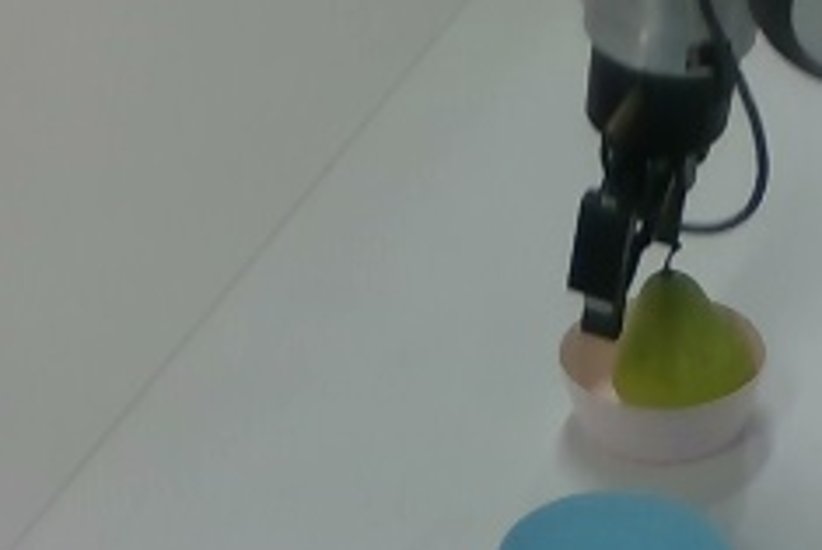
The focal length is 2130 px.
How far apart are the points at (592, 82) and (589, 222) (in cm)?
7.0
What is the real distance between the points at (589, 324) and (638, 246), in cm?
5.2
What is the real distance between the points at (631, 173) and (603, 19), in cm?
8.6
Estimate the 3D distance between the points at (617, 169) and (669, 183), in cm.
3.3
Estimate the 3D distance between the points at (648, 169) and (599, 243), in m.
0.045
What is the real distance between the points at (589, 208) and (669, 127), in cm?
5.6
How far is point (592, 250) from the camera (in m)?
1.073
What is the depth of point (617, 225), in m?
1.059
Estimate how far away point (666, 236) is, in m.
1.197
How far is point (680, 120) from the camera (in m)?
1.050
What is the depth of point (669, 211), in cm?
118.5
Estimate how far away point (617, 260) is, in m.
1.070
